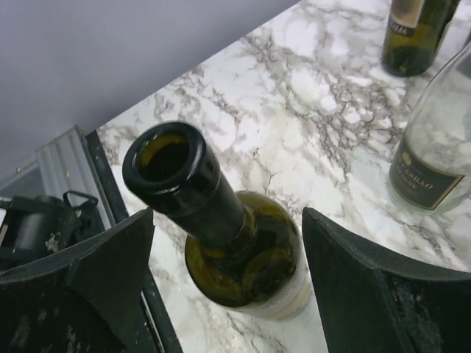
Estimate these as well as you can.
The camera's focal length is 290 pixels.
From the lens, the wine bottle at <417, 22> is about 35.2 centimetres away.
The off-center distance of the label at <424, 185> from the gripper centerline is 18.8 centimetres right.
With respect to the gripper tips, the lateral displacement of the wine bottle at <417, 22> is 23.0 centimetres right.
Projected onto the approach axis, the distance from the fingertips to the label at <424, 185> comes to 9.2 centimetres.
